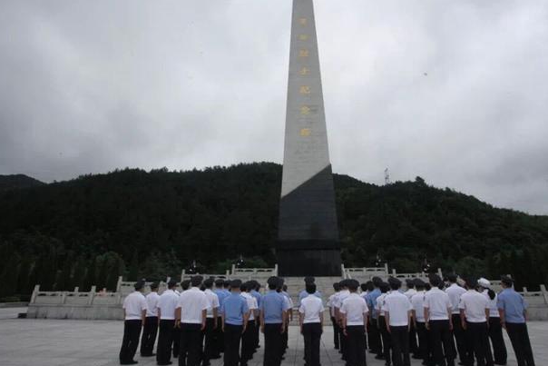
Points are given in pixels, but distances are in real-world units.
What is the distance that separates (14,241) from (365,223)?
3622cm

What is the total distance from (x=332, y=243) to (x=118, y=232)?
3644 cm

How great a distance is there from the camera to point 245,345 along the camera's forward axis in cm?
480

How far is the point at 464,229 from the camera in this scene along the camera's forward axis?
1520 inches

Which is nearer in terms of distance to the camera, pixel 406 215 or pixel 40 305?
pixel 40 305

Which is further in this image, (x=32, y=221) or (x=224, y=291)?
(x=32, y=221)

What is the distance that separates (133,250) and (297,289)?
34.1 m

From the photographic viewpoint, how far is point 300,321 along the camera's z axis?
432 centimetres

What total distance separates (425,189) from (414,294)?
47.3 m

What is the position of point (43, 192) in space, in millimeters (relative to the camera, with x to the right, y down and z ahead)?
(-31803, 1356, 52156)

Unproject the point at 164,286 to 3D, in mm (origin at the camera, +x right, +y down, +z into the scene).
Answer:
(-3968, 3766, 13678)

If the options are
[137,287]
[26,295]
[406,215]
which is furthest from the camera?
[406,215]

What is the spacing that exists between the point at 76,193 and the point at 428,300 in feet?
176

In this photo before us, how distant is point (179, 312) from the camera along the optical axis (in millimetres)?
4469

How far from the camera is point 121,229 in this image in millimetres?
44039

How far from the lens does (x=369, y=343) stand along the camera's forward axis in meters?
5.71

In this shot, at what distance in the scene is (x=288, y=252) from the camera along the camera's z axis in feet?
44.8

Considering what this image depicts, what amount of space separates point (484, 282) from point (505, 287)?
0.69m

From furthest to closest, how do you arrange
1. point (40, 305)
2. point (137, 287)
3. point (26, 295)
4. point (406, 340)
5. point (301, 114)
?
point (26, 295) → point (301, 114) → point (40, 305) → point (137, 287) → point (406, 340)

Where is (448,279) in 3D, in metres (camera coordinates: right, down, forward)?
(2.27, 1.25, 4.72)

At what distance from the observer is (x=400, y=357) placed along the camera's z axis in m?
4.13

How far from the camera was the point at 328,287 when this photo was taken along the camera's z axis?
472 inches

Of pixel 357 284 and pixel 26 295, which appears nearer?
pixel 357 284
